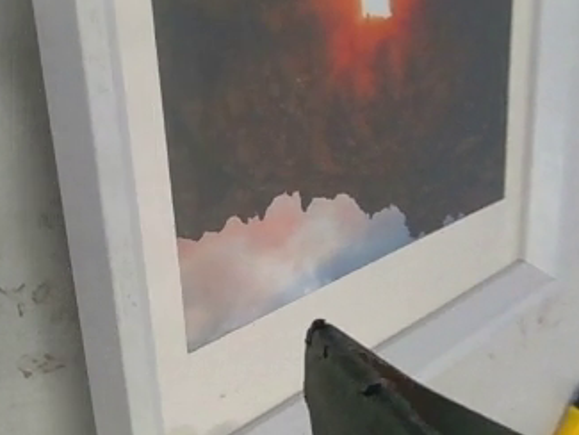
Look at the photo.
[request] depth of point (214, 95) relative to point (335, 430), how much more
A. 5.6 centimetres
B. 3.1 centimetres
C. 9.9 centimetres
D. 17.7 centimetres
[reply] D. 17.7 centimetres
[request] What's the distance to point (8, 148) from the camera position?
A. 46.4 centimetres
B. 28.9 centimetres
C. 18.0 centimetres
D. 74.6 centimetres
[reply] B. 28.9 centimetres
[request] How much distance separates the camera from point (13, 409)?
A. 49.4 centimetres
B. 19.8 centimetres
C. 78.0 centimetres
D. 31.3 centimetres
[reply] D. 31.3 centimetres
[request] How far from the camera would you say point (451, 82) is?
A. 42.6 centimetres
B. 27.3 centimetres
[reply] A. 42.6 centimetres
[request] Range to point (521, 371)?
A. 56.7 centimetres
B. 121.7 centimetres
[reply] A. 56.7 centimetres
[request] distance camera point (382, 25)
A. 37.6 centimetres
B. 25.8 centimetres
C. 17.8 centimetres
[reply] A. 37.6 centimetres
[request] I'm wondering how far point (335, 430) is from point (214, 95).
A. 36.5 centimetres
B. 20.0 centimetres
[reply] B. 20.0 centimetres
